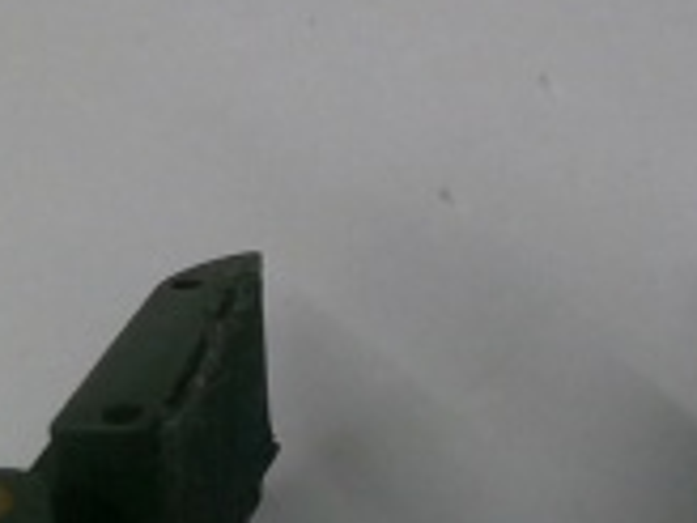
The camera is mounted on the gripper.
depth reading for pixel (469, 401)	13.3 cm
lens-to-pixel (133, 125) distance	16.0 cm
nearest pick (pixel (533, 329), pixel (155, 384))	pixel (155, 384)
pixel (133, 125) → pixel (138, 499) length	10.1 cm
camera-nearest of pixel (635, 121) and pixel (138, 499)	pixel (138, 499)
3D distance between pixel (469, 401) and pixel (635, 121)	5.6 cm
